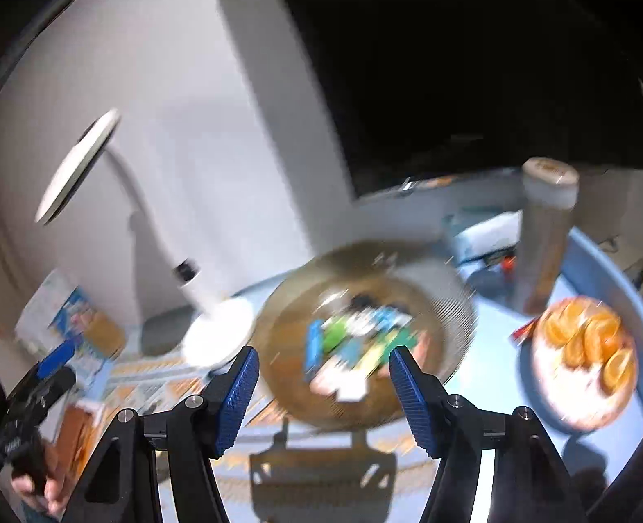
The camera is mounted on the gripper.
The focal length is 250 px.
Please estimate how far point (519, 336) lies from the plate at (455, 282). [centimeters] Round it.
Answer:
It comes to 12 cm.
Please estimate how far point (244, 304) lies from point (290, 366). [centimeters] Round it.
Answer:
It comes to 19 cm.
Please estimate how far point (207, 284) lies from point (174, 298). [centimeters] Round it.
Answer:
It comes to 18 cm.
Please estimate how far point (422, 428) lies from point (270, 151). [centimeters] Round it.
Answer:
It comes to 38 cm.
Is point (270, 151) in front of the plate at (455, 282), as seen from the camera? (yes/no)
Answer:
no
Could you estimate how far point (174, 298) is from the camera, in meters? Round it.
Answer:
0.51 m from the camera.
